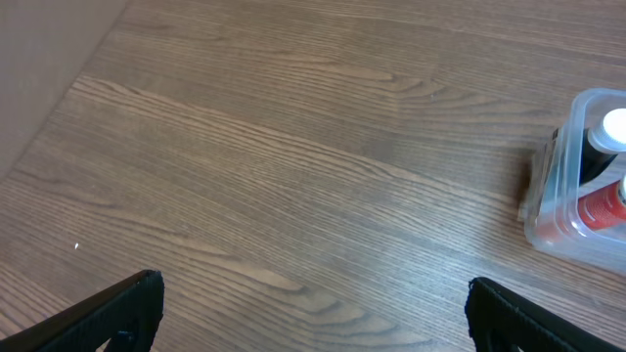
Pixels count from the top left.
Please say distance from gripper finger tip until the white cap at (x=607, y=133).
roughly 26.5 cm

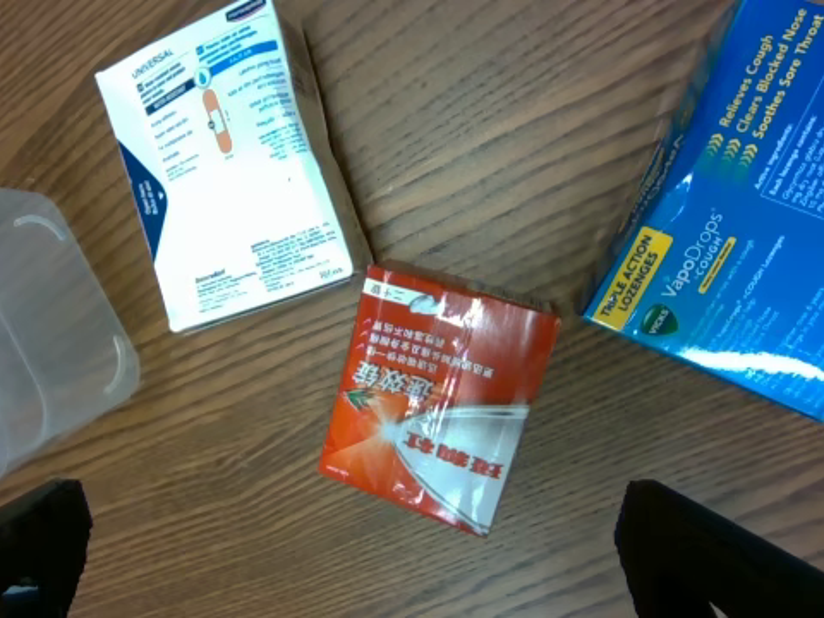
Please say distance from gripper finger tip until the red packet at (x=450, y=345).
roughly 11.4 cm

